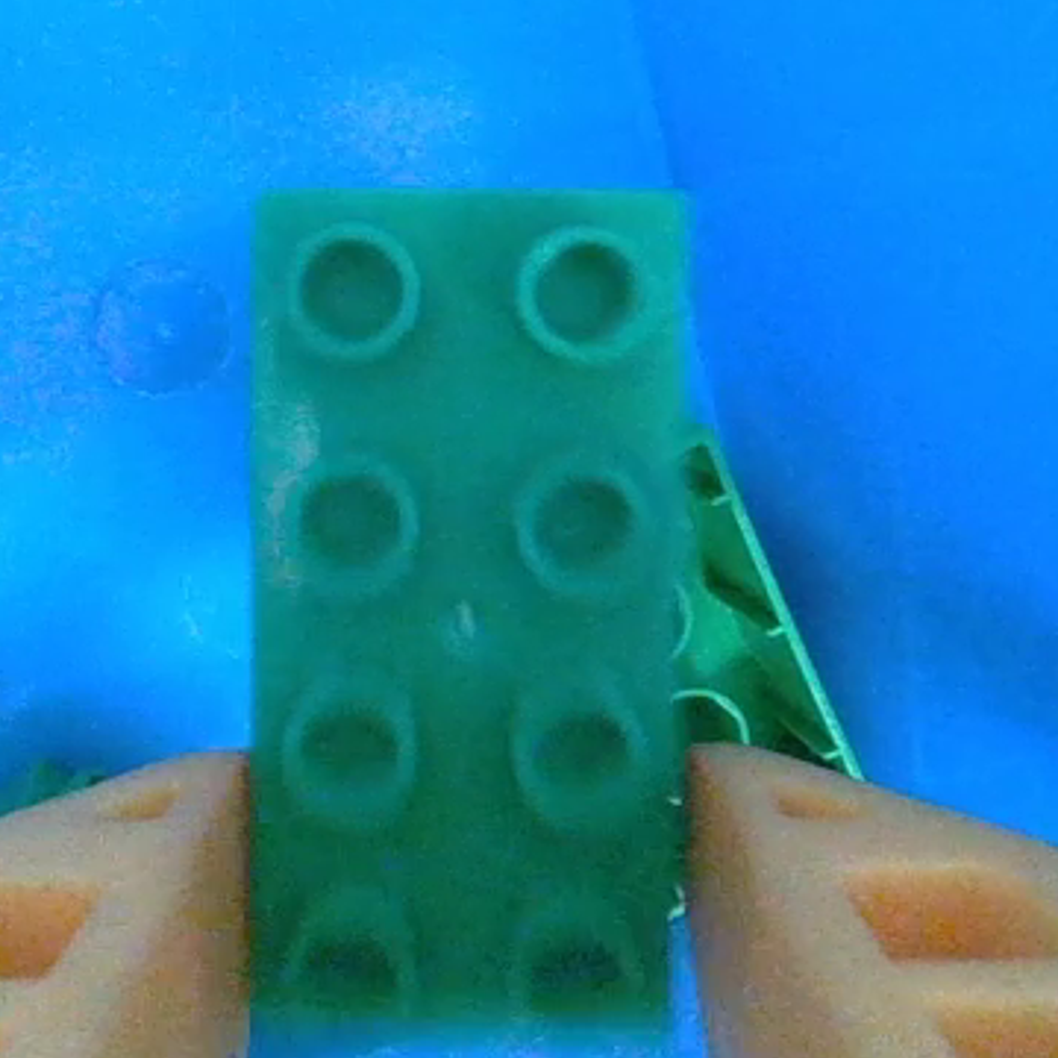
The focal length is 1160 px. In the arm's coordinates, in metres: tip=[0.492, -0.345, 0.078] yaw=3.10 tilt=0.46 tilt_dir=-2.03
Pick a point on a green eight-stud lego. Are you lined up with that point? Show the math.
Green eight-stud lego: pixel (468, 553)
Where the gripper would land: (468, 811)
Gap right in the picture ≈ -0.002 m
Gap up in the picture ≈ 0.023 m
Picture right, in the arm's axes = (cos(yaw), sin(yaw)) = (cos(3.10), sin(3.10)) = (-0.999, 0.042)
Picture up, in the arm's axes = (-sin(yaw), cos(yaw)) = (-0.042, -0.999)
Move = gap right × picture right + gap up × picture up = -0.002 × (-0.999, 0.042) + 0.023 × (-0.042, -0.999) = (0.001, -0.023) m
Target = tip + move = (0.492, -0.345) + (0.001, -0.023) = (0.493, -0.368) m
Distance to move = √(0.001² + (-0.023)²) = 0.023 m
Lined up (within 0.02 m)? 0.023 ≥ 0.02, so no
